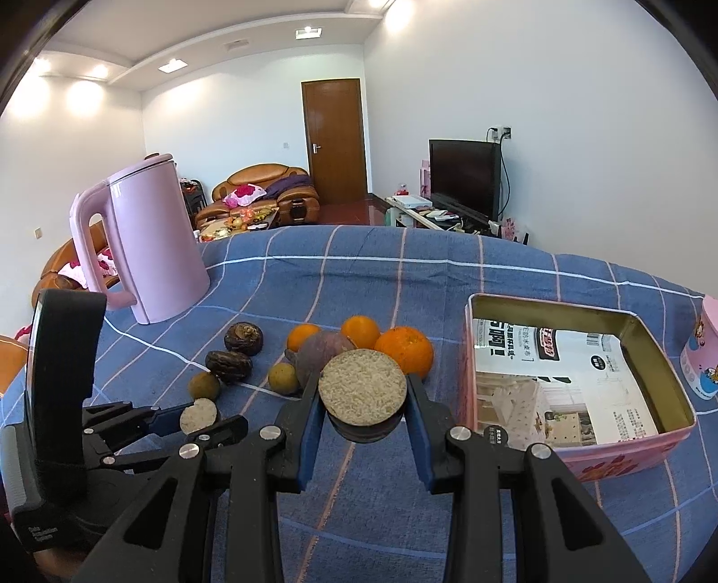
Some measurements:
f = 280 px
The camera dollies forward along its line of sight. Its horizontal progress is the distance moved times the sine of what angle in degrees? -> 59 degrees
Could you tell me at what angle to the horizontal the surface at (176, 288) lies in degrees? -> 85 degrees
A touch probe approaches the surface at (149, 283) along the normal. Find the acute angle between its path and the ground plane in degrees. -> 2 degrees
